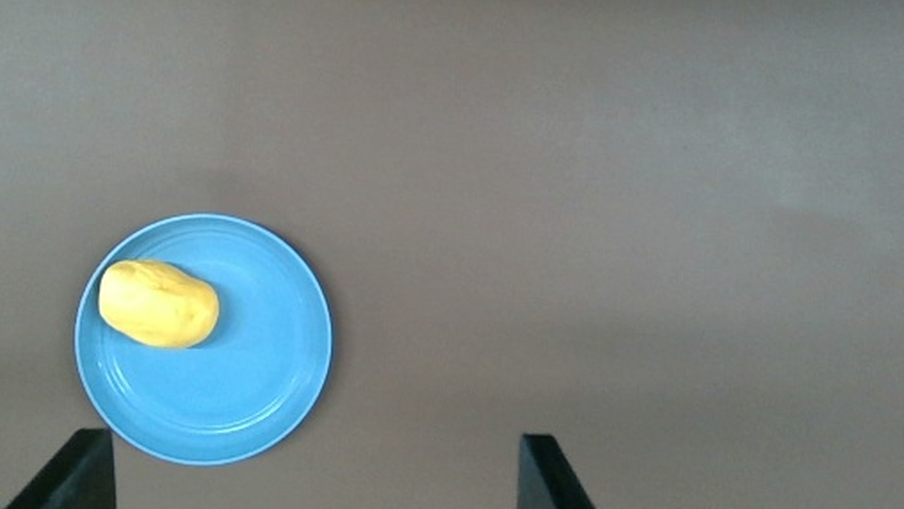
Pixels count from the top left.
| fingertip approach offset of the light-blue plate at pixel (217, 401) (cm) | 37.5 |
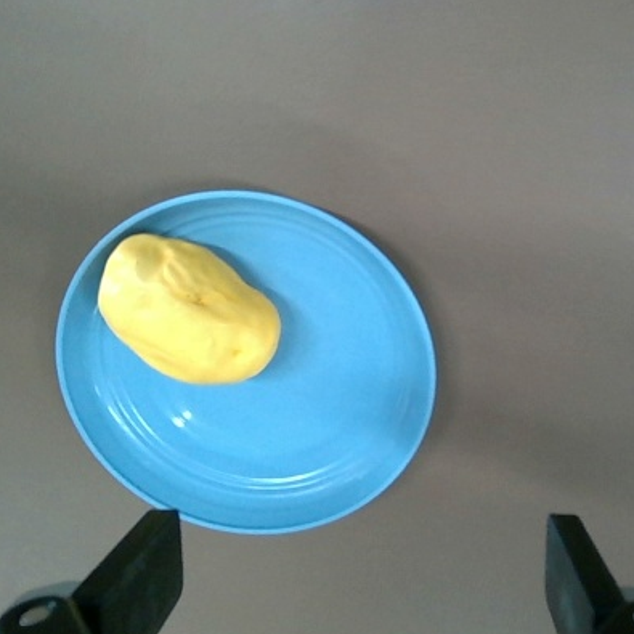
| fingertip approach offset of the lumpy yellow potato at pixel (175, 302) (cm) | 12.5 |
